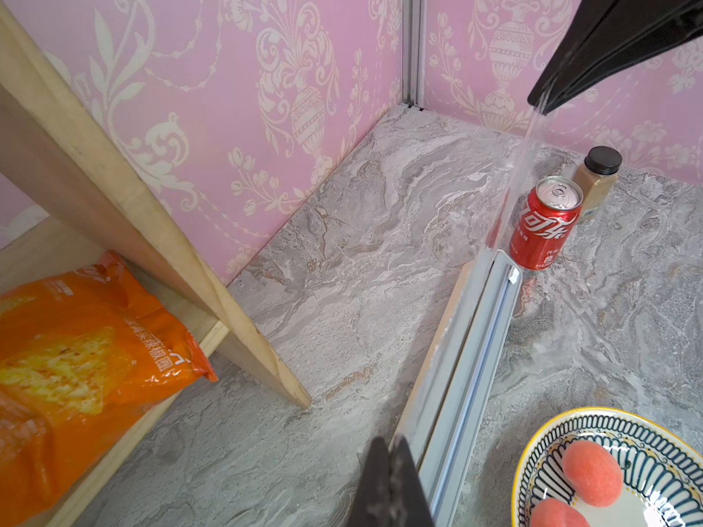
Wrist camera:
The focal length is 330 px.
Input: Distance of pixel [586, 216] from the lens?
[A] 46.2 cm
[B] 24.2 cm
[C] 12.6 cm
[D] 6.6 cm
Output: [A]
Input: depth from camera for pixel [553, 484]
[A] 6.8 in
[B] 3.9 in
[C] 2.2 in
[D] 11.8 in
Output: [D]
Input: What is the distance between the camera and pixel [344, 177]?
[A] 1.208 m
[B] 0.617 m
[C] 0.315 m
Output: [B]
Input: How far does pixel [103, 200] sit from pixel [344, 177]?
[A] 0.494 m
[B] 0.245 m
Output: [A]
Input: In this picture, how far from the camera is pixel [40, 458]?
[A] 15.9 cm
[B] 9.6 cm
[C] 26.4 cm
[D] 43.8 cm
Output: [A]
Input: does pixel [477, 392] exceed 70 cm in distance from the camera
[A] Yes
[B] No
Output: [B]
